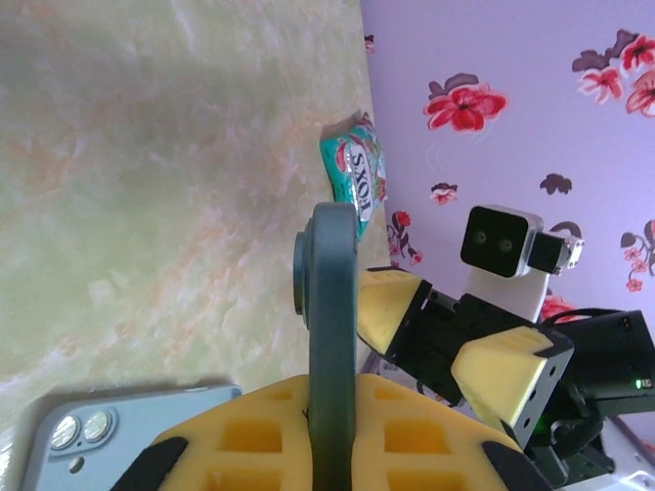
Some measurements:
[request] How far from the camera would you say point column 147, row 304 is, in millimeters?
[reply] 245
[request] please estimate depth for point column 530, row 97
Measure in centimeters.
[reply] 57.1
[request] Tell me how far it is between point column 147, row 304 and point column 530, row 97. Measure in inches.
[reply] 22.5
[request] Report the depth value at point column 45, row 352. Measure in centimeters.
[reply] 19.0
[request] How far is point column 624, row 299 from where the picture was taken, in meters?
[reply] 0.607
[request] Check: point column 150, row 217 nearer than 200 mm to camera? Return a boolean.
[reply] False
